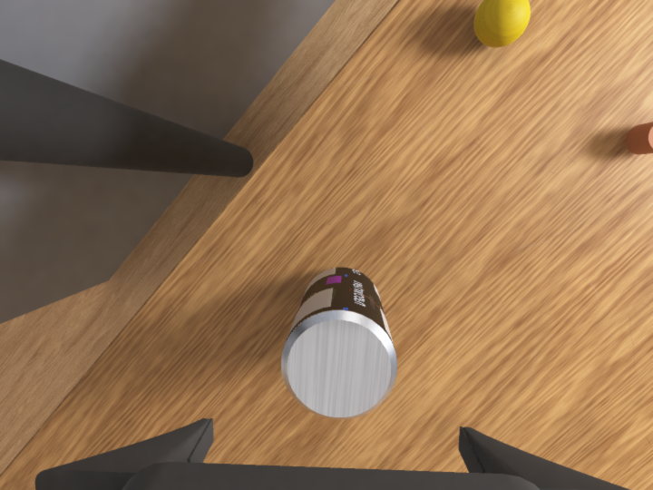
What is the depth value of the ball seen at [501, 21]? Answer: 26.2 cm
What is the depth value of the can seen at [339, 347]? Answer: 21.2 cm
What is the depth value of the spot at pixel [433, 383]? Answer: 34.1 cm
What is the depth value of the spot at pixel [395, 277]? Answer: 32.8 cm
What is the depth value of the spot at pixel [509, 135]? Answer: 30.6 cm
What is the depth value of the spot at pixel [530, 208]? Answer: 31.3 cm
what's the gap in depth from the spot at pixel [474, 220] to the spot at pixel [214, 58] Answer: 44.4 cm
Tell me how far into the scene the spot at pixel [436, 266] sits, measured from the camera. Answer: 32.5 cm
